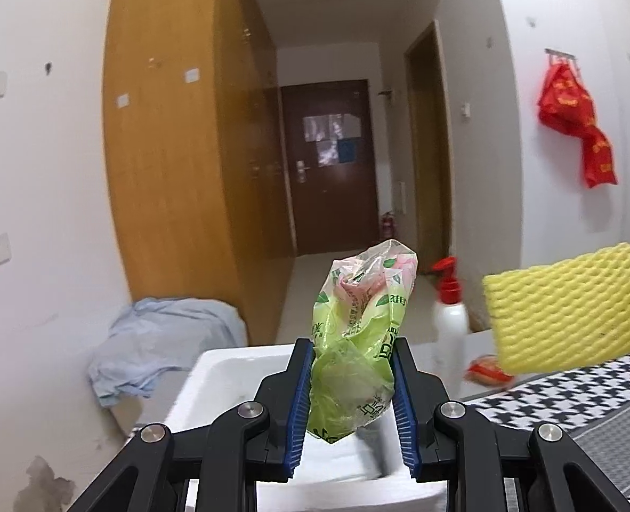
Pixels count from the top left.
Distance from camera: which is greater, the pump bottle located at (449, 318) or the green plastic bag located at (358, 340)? pump bottle
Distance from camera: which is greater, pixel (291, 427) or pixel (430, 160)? pixel (430, 160)
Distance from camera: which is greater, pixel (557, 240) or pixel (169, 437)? pixel (557, 240)
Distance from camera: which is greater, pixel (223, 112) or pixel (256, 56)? pixel (256, 56)
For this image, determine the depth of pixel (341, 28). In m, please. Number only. 2.91
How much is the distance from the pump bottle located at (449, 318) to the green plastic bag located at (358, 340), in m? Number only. 0.29
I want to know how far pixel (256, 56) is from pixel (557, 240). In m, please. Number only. 2.35
